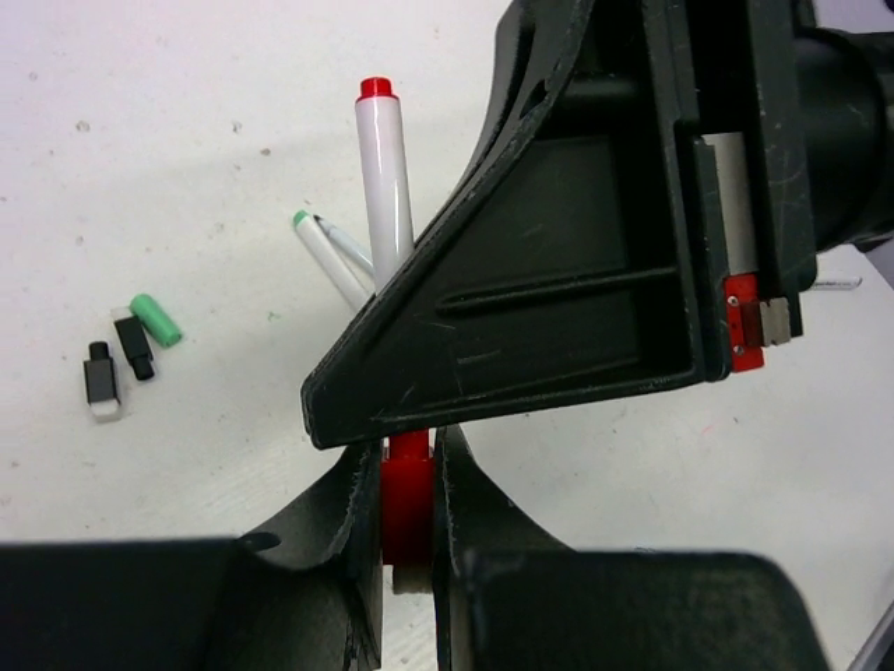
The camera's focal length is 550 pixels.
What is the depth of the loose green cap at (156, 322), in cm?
30.2
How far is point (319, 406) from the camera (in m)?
0.107
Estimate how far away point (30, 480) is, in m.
0.251
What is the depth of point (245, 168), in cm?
36.0
